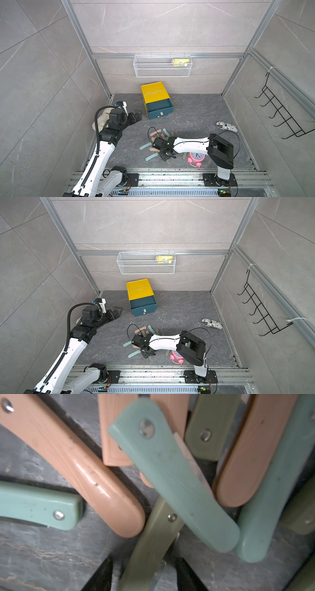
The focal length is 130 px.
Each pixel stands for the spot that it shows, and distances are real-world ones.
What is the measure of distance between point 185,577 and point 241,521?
1.91 inches

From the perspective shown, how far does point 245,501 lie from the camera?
0.265ft

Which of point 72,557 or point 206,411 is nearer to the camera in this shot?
point 206,411

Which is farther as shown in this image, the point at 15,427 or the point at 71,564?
the point at 71,564

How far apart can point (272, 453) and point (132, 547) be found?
10.0cm

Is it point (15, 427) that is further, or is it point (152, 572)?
point (152, 572)

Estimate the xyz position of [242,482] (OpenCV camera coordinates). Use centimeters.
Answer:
(4.8, -0.6, 7.7)

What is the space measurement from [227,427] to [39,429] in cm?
9.4

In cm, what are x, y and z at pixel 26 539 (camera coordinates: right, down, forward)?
(-9.3, 3.1, 8.1)

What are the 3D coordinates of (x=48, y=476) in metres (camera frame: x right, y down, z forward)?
(-0.066, -0.009, 0.071)

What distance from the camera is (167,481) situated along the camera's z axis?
6.2cm

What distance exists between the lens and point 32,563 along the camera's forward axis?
8.7cm

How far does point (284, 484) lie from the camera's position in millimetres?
80

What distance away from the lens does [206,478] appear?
80 millimetres

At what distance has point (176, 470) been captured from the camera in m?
0.062

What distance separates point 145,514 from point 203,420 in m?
0.059

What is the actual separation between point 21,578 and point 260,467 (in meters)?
0.181

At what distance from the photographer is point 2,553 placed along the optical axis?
0.082m

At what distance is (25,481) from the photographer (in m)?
0.070

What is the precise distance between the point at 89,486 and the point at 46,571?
8.1 cm

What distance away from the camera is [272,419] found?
0.069m
